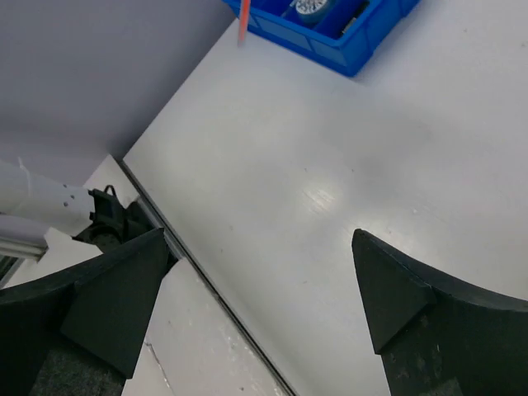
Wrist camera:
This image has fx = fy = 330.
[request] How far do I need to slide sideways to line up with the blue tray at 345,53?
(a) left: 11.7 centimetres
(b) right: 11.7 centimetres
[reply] (b) right: 11.7 centimetres
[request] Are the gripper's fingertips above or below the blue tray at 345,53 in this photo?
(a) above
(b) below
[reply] (b) below
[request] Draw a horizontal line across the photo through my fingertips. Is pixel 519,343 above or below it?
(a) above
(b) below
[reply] (b) below
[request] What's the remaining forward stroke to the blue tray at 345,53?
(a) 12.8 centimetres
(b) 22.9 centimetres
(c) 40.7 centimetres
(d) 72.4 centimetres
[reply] (c) 40.7 centimetres
